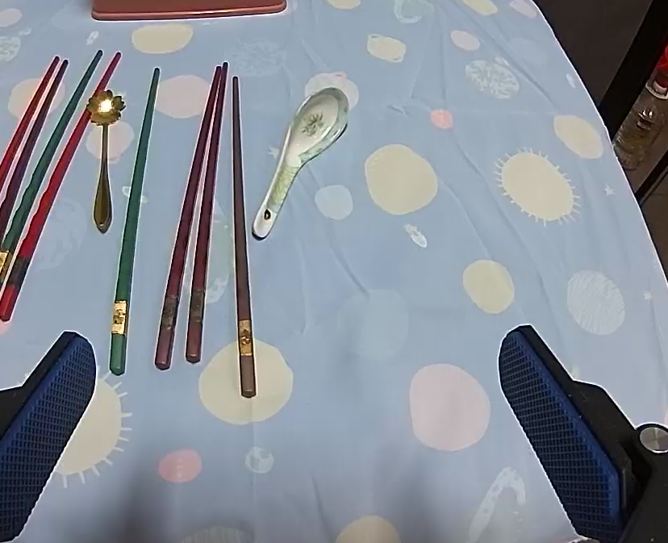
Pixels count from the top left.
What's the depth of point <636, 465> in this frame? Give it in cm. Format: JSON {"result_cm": 7.1}
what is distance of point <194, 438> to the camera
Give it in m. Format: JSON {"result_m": 0.226}
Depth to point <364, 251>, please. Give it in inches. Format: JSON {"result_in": 11.5}
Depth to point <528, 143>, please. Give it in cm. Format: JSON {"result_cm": 36.3}
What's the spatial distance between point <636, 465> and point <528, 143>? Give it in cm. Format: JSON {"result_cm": 33.6}
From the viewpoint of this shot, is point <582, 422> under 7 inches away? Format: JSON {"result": true}
